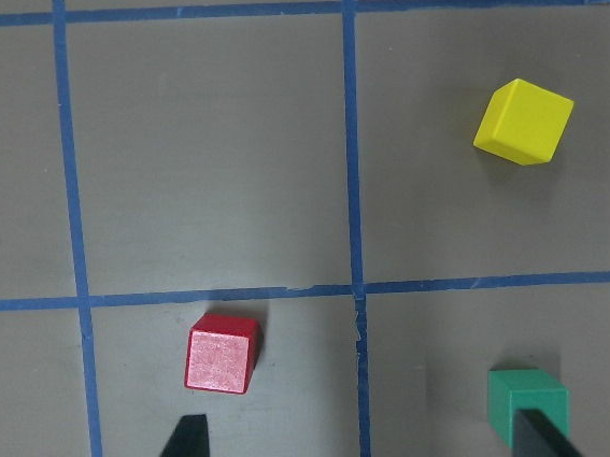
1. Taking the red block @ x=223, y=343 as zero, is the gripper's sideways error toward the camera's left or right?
right
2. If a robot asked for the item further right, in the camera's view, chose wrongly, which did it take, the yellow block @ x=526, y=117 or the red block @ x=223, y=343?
the red block
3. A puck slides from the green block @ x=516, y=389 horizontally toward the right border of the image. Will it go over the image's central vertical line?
no
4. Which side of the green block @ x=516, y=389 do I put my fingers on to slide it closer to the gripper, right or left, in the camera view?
right
